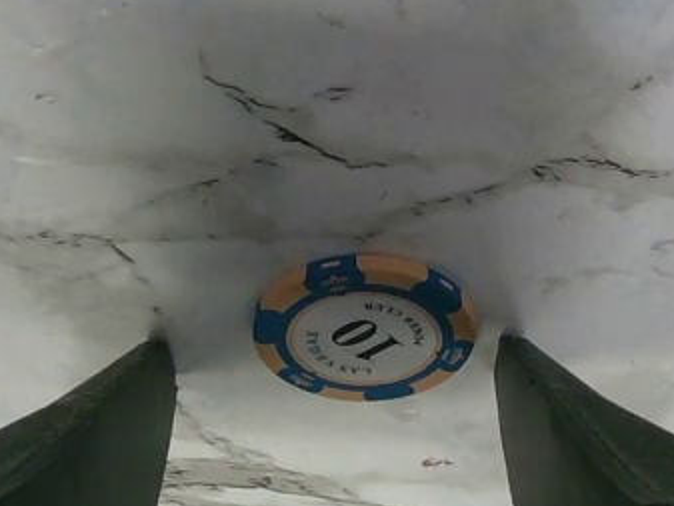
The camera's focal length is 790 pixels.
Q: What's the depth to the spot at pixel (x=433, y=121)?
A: I'd estimate 109 mm.
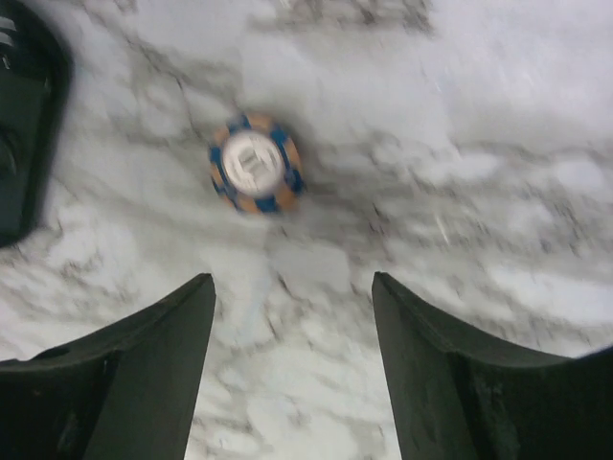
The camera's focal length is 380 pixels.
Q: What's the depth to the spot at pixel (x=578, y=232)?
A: I'd estimate 165 mm.
